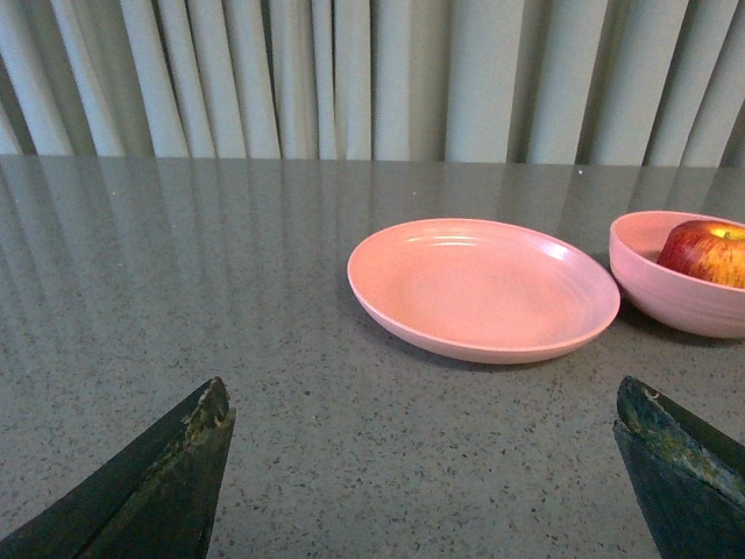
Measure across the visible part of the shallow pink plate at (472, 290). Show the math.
True size ≈ 18.2 cm
Opposite edges: (348, 274), (618, 308)
Size in the image = sqrt((618 - 348)^2 + (308 - 274)^2) = 272 px
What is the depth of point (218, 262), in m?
0.41
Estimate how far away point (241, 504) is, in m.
0.20
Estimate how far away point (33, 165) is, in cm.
66.0
